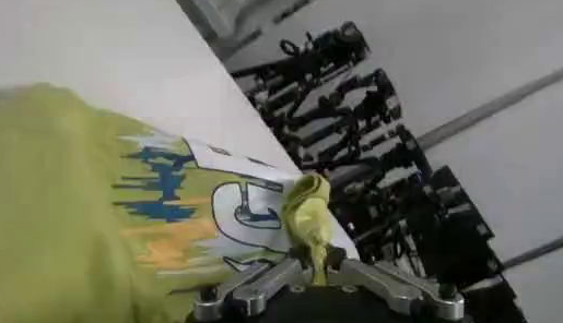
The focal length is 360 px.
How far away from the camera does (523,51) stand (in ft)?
5.633

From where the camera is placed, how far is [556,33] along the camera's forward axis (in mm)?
1677

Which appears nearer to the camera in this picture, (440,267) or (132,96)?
(132,96)

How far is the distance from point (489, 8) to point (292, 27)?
900 millimetres

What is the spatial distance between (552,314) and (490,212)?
1.441 meters

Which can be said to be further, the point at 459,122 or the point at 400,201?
the point at 459,122

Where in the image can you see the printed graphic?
(212, 205)

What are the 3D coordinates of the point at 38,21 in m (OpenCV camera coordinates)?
(-0.175, -0.101, 0.266)

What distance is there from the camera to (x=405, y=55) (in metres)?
1.697

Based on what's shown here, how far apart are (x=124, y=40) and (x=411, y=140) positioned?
1303 millimetres

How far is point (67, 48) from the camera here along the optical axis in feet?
0.911

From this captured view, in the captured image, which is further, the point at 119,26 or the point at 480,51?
the point at 480,51

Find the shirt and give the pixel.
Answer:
(33, 232)

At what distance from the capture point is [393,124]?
1741 millimetres

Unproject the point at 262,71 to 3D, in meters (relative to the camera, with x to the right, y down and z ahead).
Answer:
(-0.068, -0.339, 1.366)

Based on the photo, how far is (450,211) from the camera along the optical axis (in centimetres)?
175.9

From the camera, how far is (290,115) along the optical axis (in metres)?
1.334

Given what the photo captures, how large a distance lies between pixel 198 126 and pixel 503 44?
1.806 meters

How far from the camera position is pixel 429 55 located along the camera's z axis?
1703 mm
